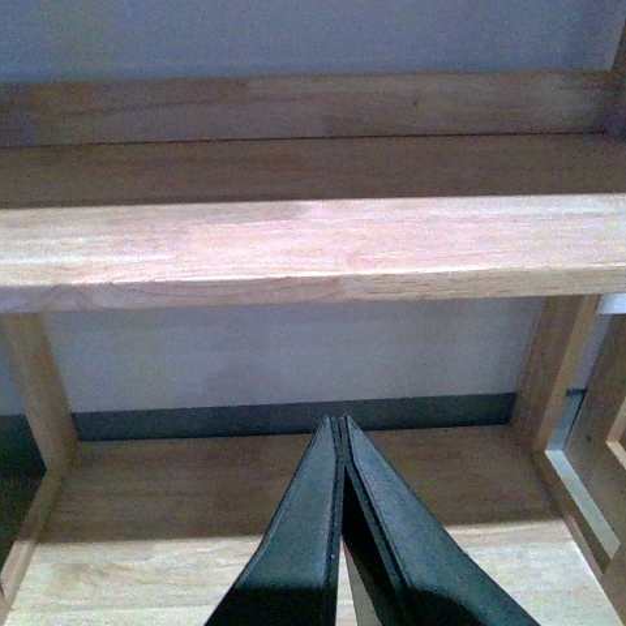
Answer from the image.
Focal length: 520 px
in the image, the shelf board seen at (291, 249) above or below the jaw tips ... Above
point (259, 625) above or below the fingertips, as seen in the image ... Below
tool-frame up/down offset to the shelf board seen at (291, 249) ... Down: 4.5 centimetres
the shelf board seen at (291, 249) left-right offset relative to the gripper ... Left: 0.9 centimetres
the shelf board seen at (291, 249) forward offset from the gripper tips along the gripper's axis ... 20.1 centimetres
